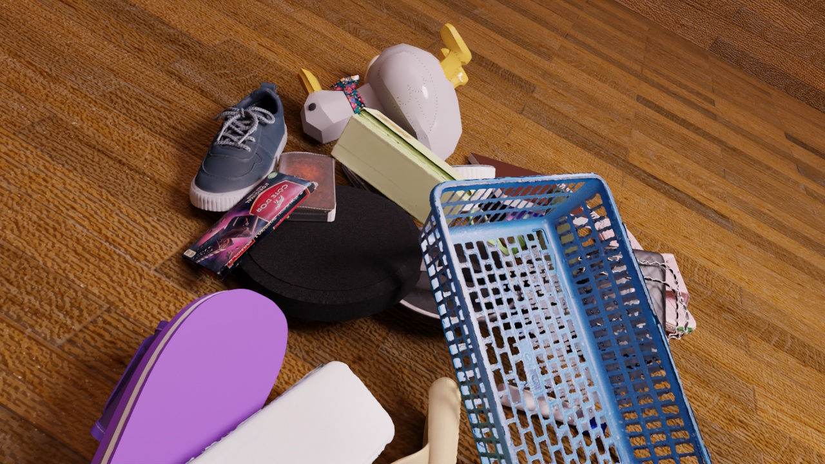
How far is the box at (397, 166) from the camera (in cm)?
78.2
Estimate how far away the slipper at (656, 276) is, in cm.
93.8
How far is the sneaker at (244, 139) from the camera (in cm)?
75.8
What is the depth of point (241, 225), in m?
0.65
